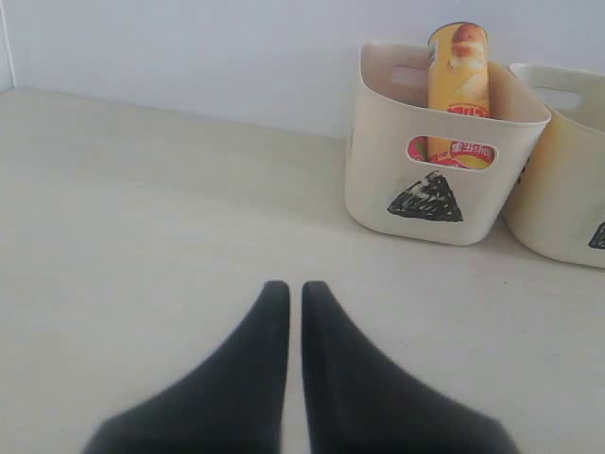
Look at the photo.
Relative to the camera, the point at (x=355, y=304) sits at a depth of 33.5 cm.
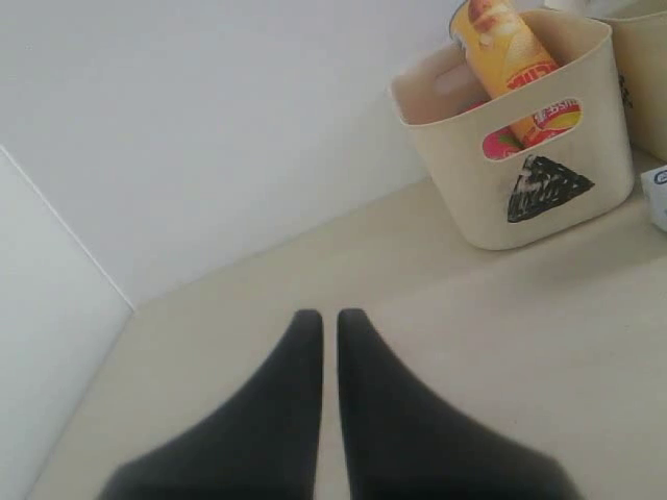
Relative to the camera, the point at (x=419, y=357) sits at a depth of 34.6 cm.
